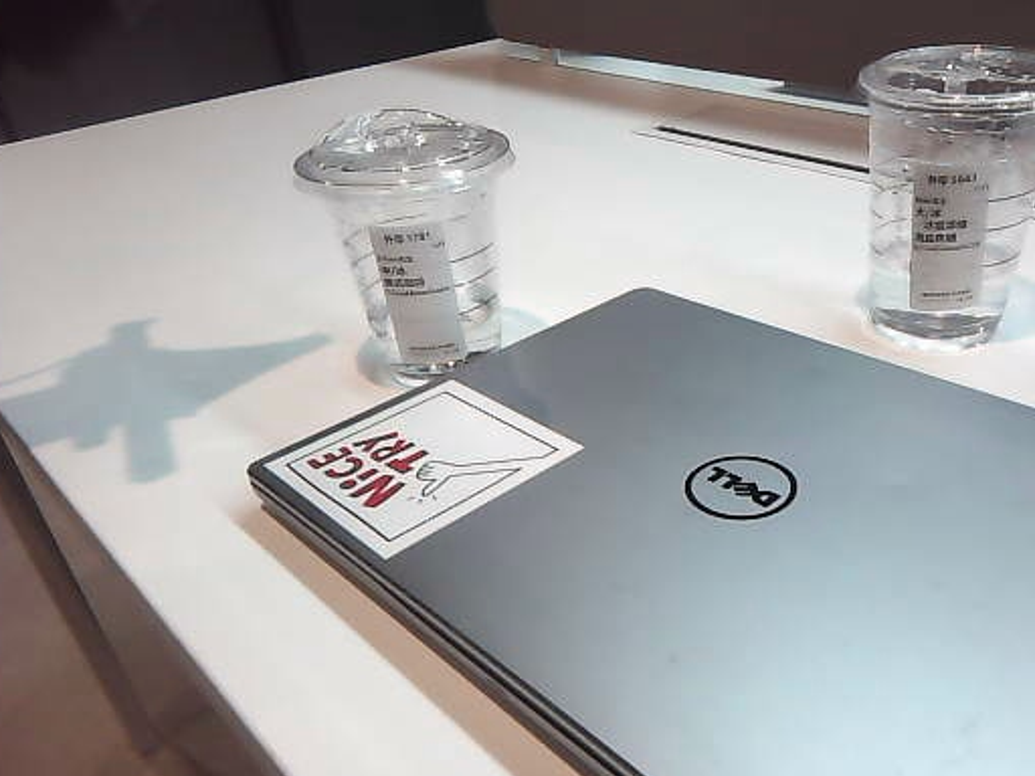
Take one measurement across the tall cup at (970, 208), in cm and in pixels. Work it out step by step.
True size: about 13.8 cm
Opposite edges: (970, 45), (970, 346)
Size in pixels = 346 - 45 = 301 px
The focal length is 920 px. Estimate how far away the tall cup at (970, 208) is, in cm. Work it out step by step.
Distance = focal length * true size / size in pixels = 920 * 13.8 / 301 = 42.2 cm
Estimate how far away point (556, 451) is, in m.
0.357
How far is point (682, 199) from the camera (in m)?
0.672
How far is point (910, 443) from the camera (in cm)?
34.5
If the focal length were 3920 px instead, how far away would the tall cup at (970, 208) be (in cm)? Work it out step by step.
Distance = focal length * true size / size in pixels = 3920 * 13.8 / 301 = 179.7 cm
